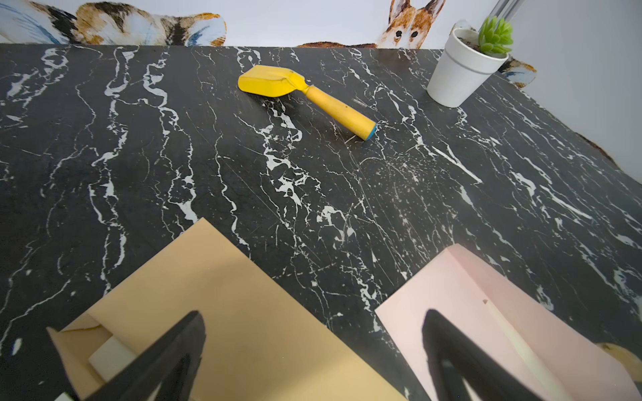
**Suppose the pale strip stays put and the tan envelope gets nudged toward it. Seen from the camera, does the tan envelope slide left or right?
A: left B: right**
B

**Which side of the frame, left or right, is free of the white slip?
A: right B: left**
A

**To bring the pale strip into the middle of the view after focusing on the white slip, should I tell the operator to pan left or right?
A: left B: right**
B

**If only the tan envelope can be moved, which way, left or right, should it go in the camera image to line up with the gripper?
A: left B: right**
B

